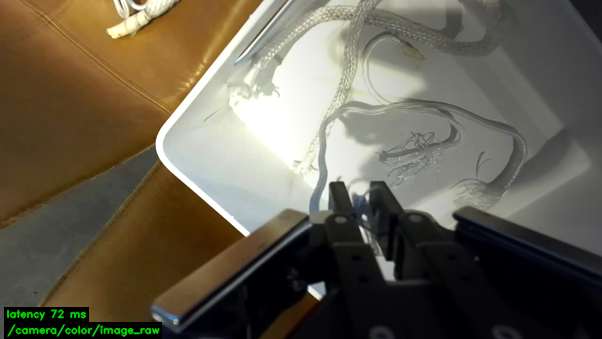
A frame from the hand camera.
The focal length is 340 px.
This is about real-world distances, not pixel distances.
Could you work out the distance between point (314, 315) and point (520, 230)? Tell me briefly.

Around 0.074 m.

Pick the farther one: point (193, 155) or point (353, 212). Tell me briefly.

Point (193, 155), I'd say.

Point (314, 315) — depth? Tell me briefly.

That's 0.086 m.

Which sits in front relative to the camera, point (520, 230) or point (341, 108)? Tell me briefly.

Point (520, 230).

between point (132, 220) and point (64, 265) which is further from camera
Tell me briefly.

It would be point (64, 265).

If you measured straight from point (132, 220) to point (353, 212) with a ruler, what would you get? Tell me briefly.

Straight line: 0.295 m.

